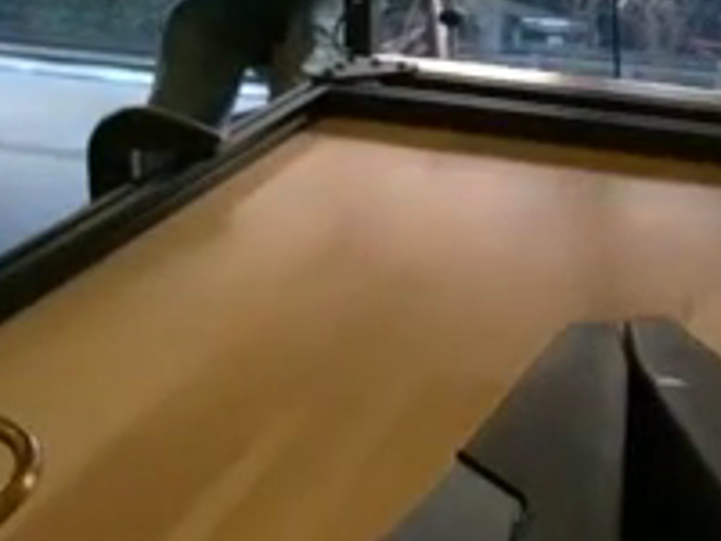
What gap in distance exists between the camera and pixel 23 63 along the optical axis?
4.00 m

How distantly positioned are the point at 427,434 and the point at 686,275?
0.20 metres

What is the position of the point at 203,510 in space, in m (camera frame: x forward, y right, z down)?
(0.407, -0.050, 0.079)

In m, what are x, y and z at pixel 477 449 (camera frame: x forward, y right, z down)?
(0.078, 0.008, 0.012)

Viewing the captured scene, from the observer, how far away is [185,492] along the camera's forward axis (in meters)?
0.42

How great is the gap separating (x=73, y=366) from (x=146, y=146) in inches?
9.00

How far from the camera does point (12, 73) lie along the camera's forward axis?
3.96 metres

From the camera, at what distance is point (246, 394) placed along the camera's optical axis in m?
0.48

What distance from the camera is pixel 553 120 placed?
774 mm

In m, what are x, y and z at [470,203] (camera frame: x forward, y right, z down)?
(0.666, 0.064, -0.038)

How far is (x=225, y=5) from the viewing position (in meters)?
2.36

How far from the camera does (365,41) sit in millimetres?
2341

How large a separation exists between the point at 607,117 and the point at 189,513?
46.3 cm

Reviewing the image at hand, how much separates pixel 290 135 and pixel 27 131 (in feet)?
9.22

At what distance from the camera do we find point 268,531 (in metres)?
0.40

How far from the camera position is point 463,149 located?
755mm

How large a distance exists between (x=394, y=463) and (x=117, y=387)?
12.3 cm

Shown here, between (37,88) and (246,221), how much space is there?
3.37 m
